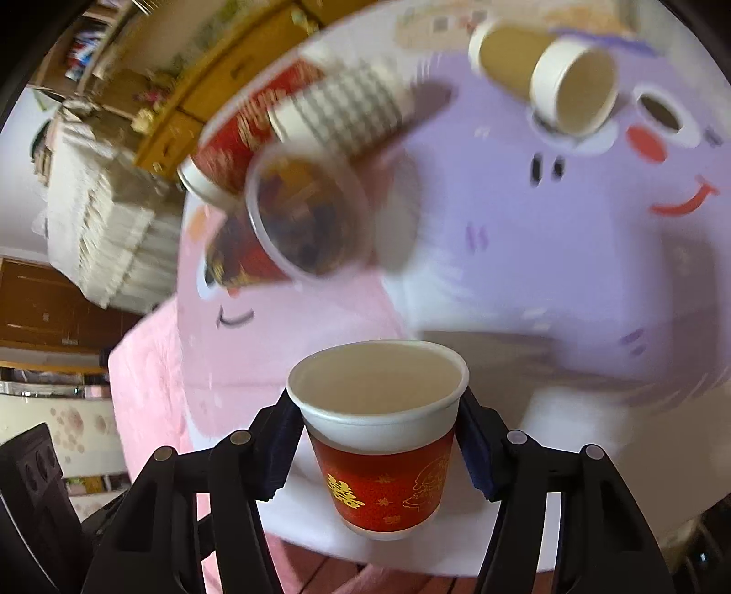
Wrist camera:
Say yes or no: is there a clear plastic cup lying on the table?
Yes, a clear plastic cup is lying on the table.
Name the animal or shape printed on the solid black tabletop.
The tabletop isn't black; it has pastel cartoon faces.
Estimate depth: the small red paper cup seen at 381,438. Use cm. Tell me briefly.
Its depth is about 7.6 centimetres.
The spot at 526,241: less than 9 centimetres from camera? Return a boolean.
false
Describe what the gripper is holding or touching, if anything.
The gripper is holding a red paper cup with a white rim and gold designs.
